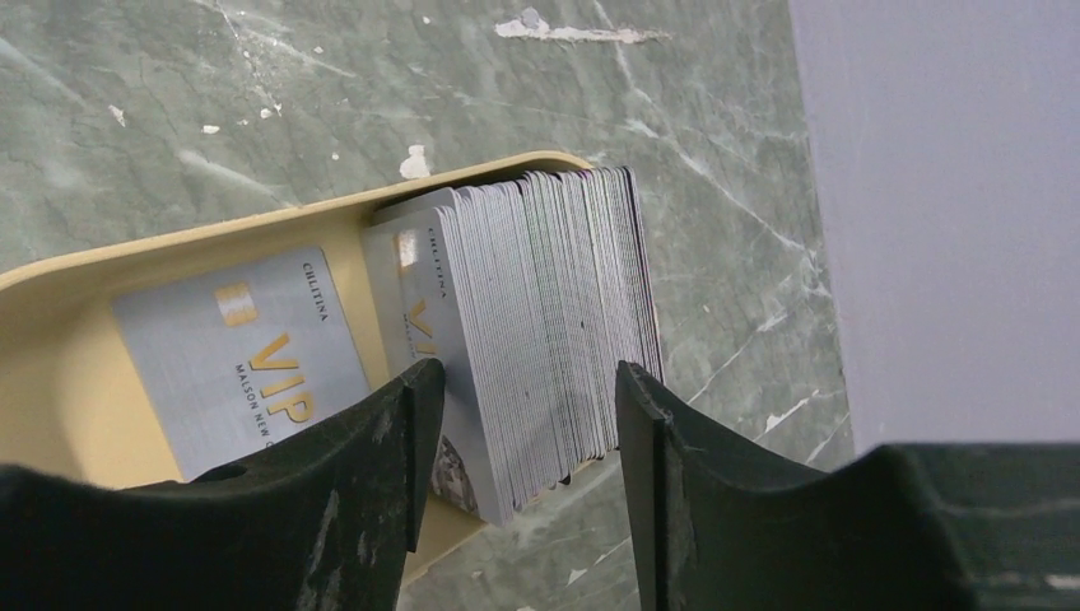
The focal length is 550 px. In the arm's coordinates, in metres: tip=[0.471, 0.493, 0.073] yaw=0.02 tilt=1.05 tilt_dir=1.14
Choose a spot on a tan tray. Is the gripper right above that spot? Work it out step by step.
Tan tray: pixel (80, 432)
Where the gripper would land: (527, 371)
Offset right in the image ≈ -0.096 m
Offset up in the image ≈ -0.014 m
Image right, in the arm's axes = (cos(yaw), sin(yaw)) = (cos(0.02), sin(0.02)) = (1.000, 0.020)
Image up, in the arm's axes = (-sin(yaw), cos(yaw)) = (-0.020, 1.000)
Move = offset right · image right + offset up · image up = -0.096 · (1.000, 0.020) + (-0.014) · (-0.020, 1.000) = (-0.096, -0.016) m
Target = tip + move = (0.471, 0.493) + (-0.096, -0.016) = (0.375, 0.477) m
Distance to move = √((-0.096)² + (-0.016)²) = 0.097 m
Lined up (within 0.02 m)? 0.097 ≥ 0.02, so no
